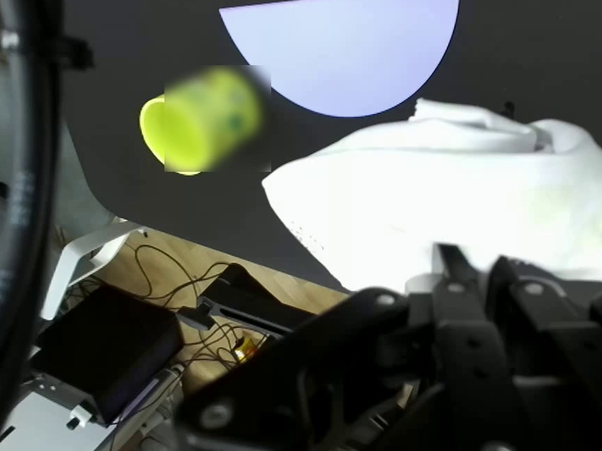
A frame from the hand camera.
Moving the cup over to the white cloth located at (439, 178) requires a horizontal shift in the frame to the right.
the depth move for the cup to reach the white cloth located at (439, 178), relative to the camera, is closer
